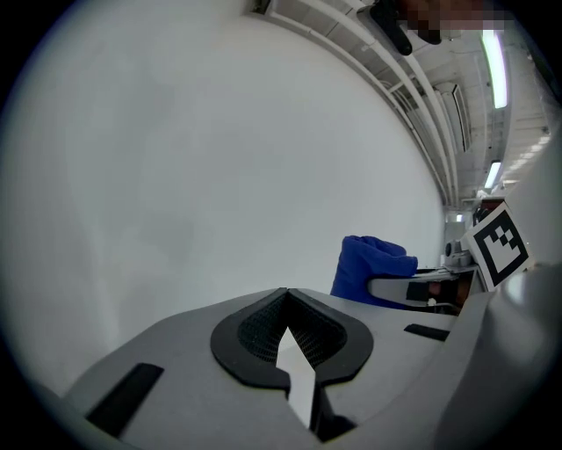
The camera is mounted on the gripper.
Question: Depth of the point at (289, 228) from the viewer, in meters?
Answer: 0.458 meters

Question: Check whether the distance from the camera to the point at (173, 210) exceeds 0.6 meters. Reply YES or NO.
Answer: NO

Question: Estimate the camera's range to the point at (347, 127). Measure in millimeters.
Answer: 545 millimeters

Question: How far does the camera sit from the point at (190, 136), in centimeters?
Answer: 31.4 centimeters

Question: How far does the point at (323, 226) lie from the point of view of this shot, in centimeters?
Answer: 51.7 centimeters

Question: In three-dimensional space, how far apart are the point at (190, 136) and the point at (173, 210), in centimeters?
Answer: 23.1 centimeters

